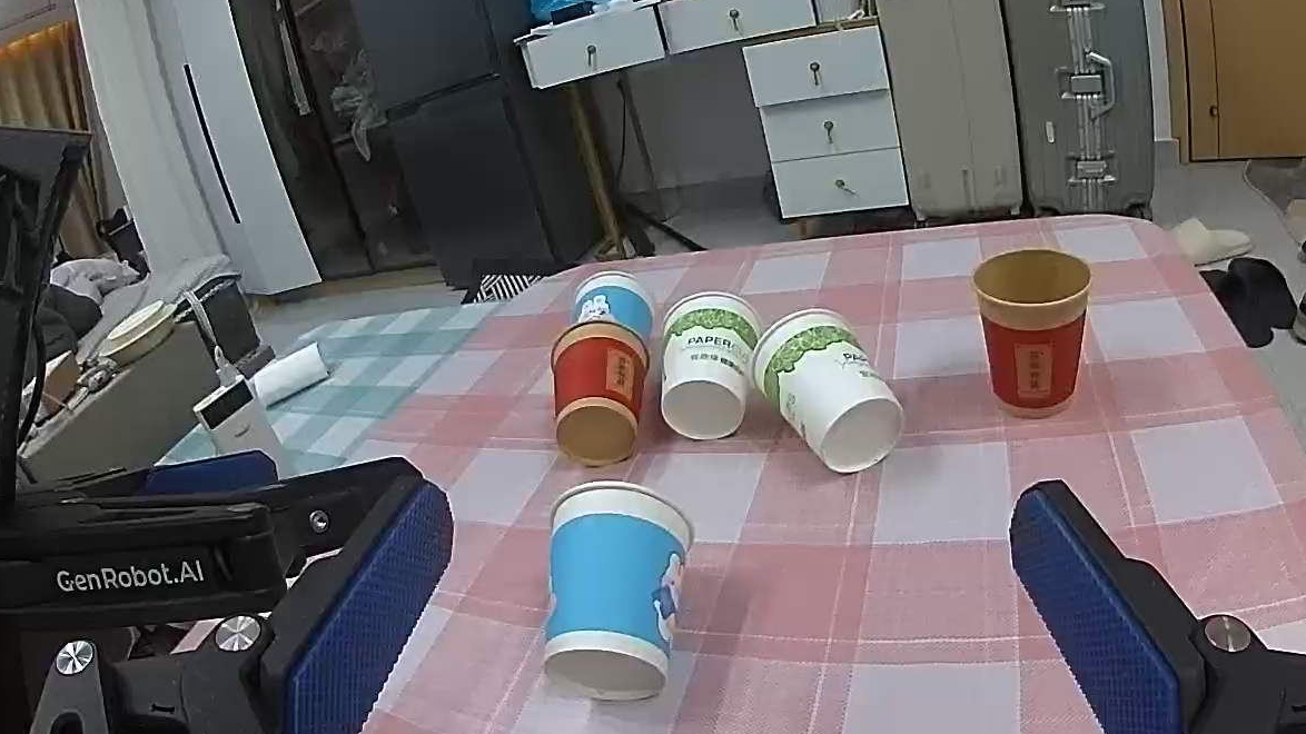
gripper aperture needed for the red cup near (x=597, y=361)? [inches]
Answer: Best guess: 2.4 in.
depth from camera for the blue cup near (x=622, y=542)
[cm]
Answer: 28.7 cm from the camera.
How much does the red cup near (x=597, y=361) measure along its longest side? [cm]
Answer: That's around 10.2 cm.
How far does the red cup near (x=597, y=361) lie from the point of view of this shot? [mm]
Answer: 455 mm from the camera.
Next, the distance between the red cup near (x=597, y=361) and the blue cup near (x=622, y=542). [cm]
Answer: Roughly 18.5 cm.
